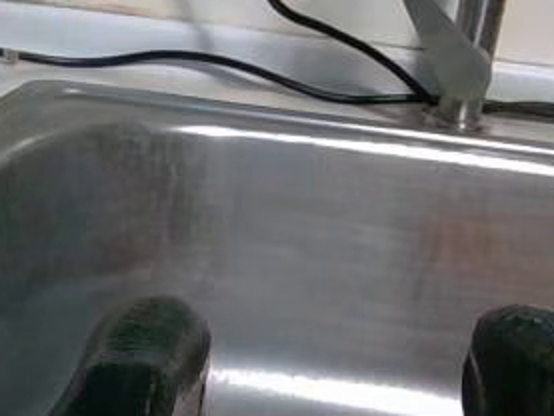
Prompt: Can you tell how far the surface at (367, 173) is from the camera?
1. 21 centimeters
2. 46 centimeters
Response: 2.

Prompt: I'd like the distance from the camera to the surface at (537, 233).
1. 17 centimeters
2. 47 centimeters
3. 28 centimeters
Response: 2.

Prompt: Let me know the depth of the surface at (111, 191).
1. 62 centimeters
2. 43 centimeters
3. 20 centimeters
4. 30 centimeters
Response: 2.

Prompt: Pick the nearer of the surface at (481, 233) and the surface at (219, 75).
1. the surface at (219, 75)
2. the surface at (481, 233)
Response: 2.

Prompt: Which sits closer to the camera, the surface at (361, 31) or the surface at (509, 349), in this frame?
1. the surface at (361, 31)
2. the surface at (509, 349)
Response: 2.

Prompt: In three-dimensional space, how far apart are the surface at (509, 349) and the surface at (361, 31)?
1. 23 centimeters
2. 48 centimeters
3. 99 centimeters
Response: 2.

